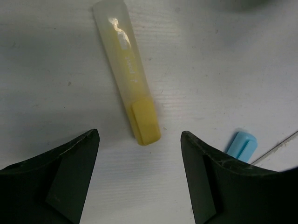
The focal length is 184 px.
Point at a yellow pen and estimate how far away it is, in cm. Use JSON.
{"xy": [128, 74], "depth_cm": 14.2}
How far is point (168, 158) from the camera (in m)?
0.194
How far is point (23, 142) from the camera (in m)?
0.150
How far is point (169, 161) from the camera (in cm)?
19.6
